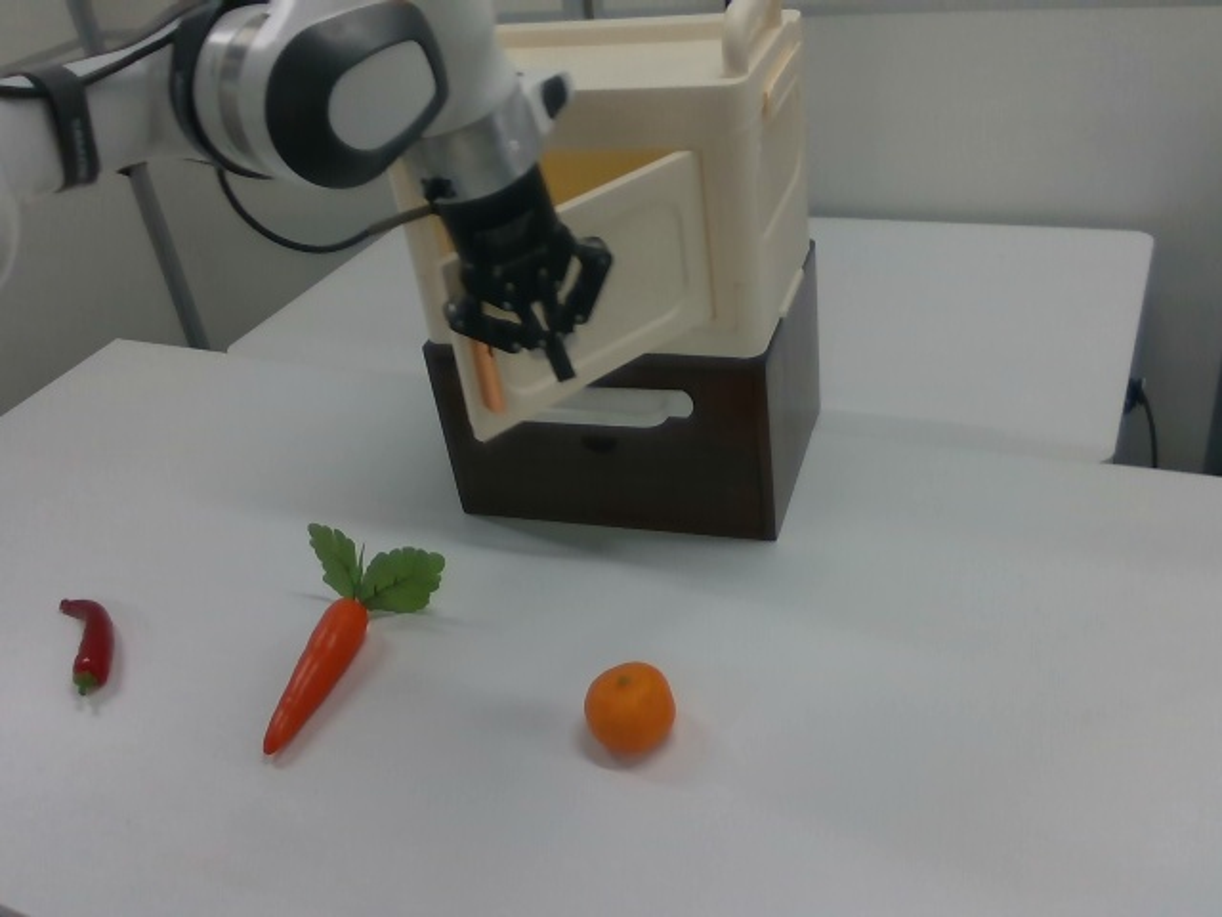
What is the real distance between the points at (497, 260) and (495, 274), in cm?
3.3
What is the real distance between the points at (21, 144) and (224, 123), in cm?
10.3
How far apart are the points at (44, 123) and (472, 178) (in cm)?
23.9
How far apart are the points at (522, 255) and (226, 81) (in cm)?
21.6
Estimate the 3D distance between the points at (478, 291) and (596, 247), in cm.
9.0
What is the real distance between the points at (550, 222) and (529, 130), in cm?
6.6
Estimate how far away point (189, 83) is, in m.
0.655
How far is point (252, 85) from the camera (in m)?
0.615
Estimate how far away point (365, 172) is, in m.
0.650
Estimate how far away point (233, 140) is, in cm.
64.9
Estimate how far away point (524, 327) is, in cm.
82.8
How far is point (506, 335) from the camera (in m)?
0.835
